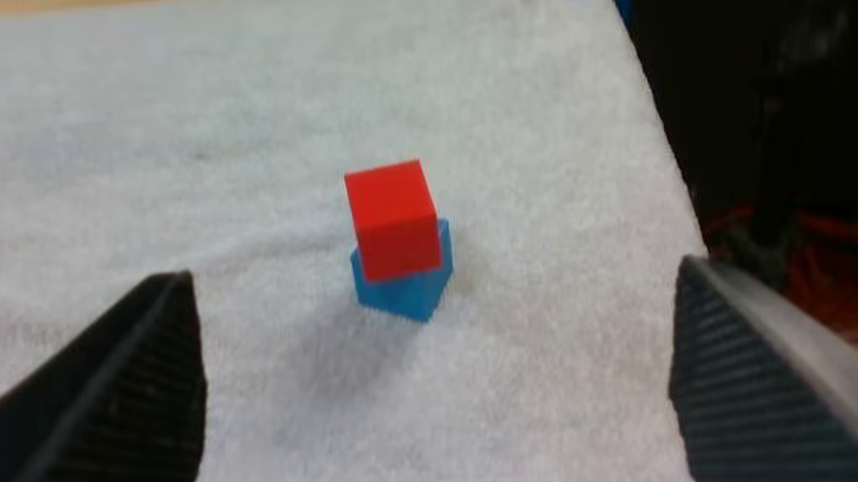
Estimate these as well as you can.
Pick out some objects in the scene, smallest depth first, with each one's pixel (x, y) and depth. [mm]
red cube: [393, 209], 441 mm
blue cube: [416, 296], 473 mm

